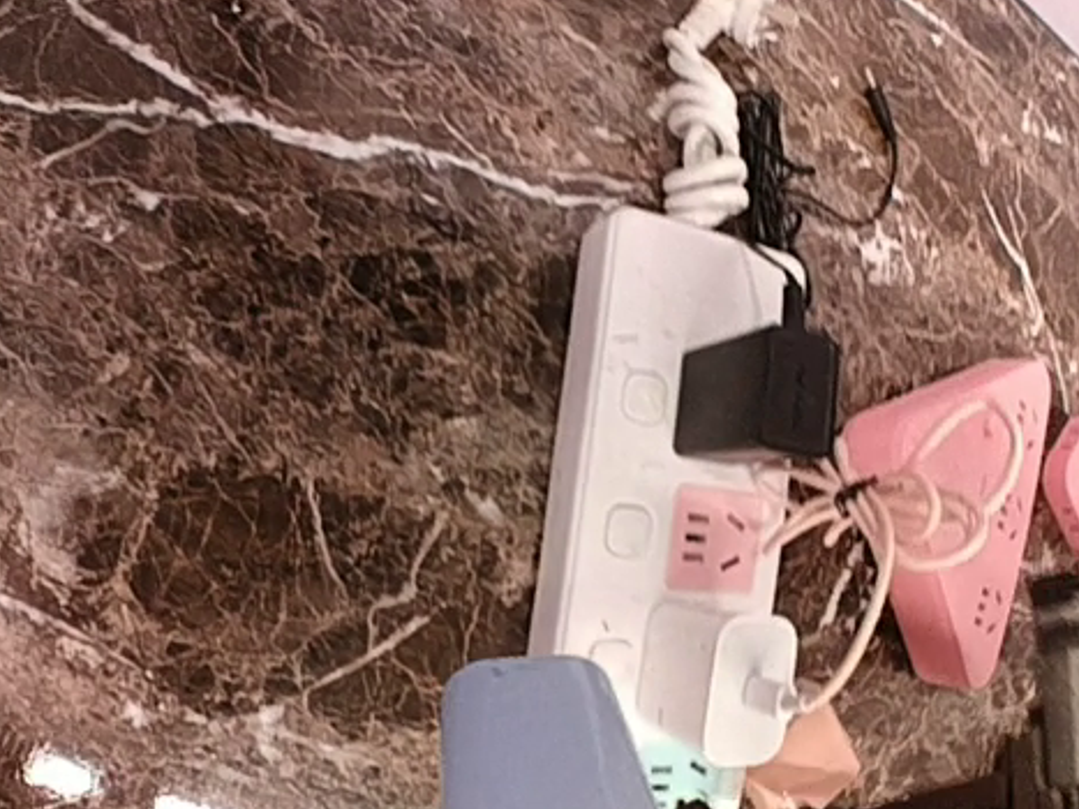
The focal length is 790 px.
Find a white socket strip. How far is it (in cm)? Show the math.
Pixel: (666, 290)
Edge pixels: (554, 467), (758, 494)
Size in pixels = √((758 − 554)² + (494 − 467)²) = 206 px
Real size ≈ 6.9 cm
Distance = focal length × real size ÷ size in pixels = 790 × 6.9 ÷ 206 = 26.5 cm
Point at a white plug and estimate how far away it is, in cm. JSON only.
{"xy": [717, 678], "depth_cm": 20.0}
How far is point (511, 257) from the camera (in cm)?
26.6
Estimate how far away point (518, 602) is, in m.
0.258
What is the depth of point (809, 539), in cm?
30.0
